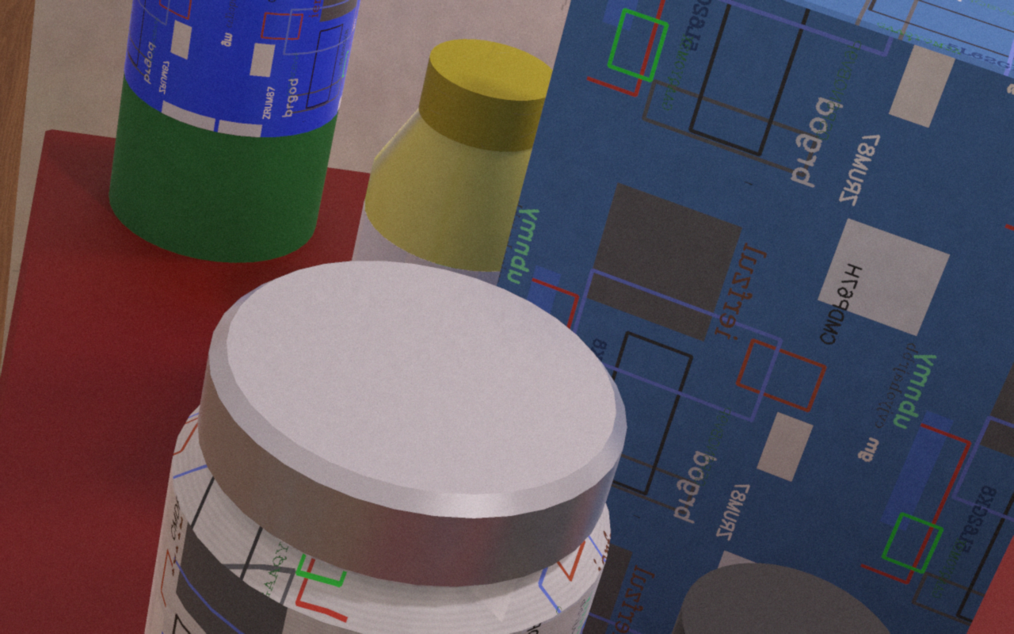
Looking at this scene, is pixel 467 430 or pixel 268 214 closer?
pixel 467 430

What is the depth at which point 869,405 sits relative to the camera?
32.0 cm

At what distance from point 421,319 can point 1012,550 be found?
0.275 meters

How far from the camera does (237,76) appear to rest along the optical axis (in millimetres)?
478

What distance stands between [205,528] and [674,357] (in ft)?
0.390

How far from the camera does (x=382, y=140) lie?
64.9 centimetres

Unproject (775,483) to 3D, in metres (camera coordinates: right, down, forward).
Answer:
(0.049, 0.030, 0.334)

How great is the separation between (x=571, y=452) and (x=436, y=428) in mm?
17

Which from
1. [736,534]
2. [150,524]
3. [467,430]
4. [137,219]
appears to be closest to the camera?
[467,430]

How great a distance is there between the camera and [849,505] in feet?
1.085

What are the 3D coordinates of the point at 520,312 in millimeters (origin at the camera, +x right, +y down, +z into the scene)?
(2, -1, 257)

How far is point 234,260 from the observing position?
1.670ft

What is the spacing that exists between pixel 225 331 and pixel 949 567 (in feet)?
0.507

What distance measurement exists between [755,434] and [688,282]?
32 millimetres

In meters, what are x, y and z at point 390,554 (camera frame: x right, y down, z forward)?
(-0.014, 0.029, 0.221)

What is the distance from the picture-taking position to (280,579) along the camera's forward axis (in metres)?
0.227

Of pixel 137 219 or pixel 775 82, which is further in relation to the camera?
pixel 137 219

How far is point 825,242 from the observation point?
0.309m

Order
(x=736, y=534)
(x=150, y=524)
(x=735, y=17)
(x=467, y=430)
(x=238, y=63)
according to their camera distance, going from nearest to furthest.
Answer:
(x=467, y=430)
(x=735, y=17)
(x=736, y=534)
(x=150, y=524)
(x=238, y=63)

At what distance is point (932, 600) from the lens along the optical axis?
33.4cm

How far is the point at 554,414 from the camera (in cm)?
23.8

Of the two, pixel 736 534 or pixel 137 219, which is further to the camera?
pixel 137 219

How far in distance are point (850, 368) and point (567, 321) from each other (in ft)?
0.168
